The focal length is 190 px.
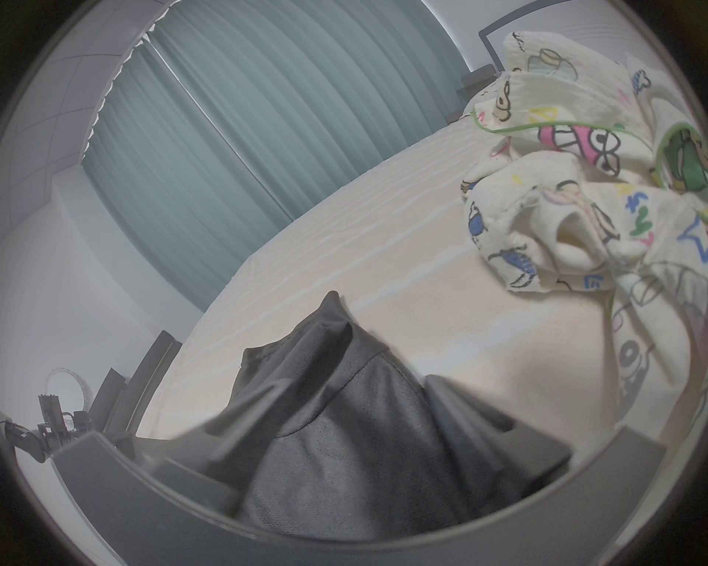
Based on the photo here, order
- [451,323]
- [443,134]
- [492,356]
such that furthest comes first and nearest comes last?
[443,134] > [451,323] > [492,356]

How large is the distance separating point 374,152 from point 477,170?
127.0 cm

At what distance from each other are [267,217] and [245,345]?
1384mm

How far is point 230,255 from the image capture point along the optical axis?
1566mm

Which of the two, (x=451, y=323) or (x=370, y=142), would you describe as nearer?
(x=451, y=323)

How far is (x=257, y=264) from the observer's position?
64.8cm

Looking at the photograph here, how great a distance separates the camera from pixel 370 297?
16.7 centimetres

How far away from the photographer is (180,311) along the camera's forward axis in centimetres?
169.7

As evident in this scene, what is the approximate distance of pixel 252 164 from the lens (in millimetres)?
1115

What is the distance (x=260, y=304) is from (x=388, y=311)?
25.7 cm

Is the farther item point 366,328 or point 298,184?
point 298,184

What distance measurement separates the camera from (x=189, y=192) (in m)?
1.196

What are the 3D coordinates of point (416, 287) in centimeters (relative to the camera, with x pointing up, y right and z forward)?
(-0.4, 4.9, 14.4)

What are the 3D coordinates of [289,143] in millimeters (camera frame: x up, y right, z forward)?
(928, -426, 1060)

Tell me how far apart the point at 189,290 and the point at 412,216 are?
2.529m

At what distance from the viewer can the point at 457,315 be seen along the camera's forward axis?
107mm

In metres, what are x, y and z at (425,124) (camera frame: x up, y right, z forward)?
(1.066, 0.486, 1.005)

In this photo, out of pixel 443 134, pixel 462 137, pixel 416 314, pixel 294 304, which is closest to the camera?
pixel 416 314

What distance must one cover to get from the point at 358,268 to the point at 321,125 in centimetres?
129.1

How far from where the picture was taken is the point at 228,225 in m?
1.398

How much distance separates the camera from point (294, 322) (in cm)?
20.7

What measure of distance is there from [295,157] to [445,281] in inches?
54.21
